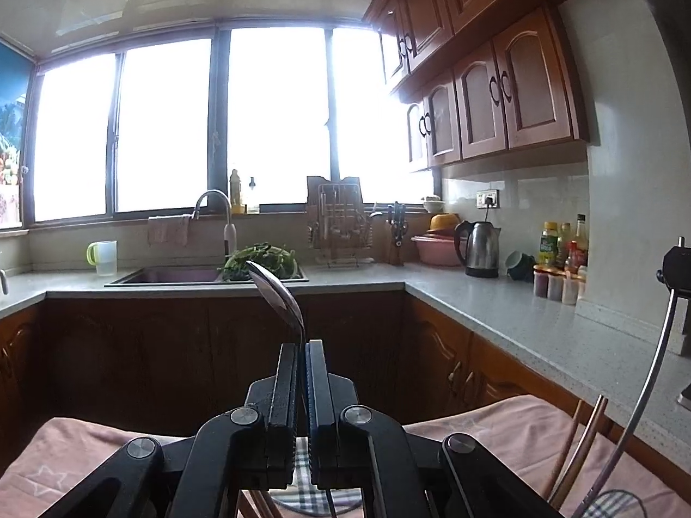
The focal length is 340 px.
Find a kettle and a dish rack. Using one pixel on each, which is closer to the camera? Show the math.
Kettle: pixel (481, 253), depth ≈ 120.6 cm
Dish rack: pixel (339, 226), depth ≈ 151.2 cm
Depths: 120.6 < 151.2
Closer: kettle
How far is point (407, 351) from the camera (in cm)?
112.9
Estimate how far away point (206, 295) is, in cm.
113.3
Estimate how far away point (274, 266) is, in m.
1.349
